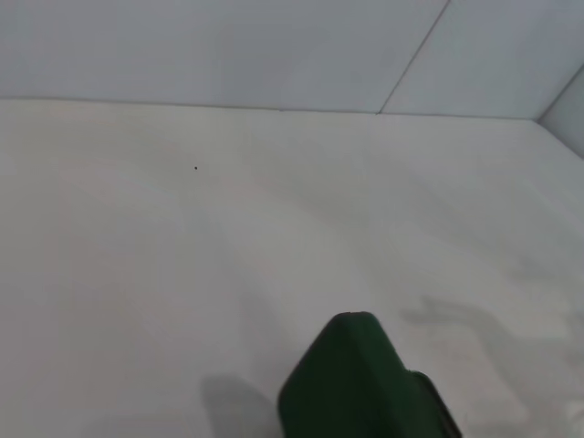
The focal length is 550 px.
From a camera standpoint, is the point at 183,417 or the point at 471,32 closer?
the point at 183,417

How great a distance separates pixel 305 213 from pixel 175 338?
15.1 cm

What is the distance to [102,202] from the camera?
30.2cm

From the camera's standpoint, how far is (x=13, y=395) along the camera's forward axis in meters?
0.21

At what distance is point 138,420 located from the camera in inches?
8.70

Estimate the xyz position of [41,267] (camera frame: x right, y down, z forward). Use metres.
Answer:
(-0.110, 0.021, 0.254)

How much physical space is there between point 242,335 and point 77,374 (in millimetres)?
81

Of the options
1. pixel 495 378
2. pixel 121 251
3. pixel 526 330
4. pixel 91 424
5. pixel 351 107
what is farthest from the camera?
pixel 351 107

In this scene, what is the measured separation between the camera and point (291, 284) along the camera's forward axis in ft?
1.05

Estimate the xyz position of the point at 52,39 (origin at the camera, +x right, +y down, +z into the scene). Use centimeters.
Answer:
(-13.2, -10.3, 31.8)

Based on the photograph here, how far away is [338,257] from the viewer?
36.0cm

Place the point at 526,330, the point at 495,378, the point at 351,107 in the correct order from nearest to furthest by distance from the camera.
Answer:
the point at 495,378, the point at 526,330, the point at 351,107

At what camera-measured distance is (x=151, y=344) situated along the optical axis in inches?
9.82

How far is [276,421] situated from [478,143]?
1.574 feet

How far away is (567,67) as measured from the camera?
2.440ft

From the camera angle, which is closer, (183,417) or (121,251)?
(183,417)

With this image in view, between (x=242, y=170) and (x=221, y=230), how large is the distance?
7.0cm

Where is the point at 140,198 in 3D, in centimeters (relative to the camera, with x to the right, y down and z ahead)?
(-8.3, -1.3, 31.7)

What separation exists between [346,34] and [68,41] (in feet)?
0.72

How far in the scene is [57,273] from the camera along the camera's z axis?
0.26 m

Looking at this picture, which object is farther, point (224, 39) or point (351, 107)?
point (351, 107)

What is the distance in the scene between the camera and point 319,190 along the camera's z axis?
0.41 metres

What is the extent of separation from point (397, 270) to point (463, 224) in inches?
4.83
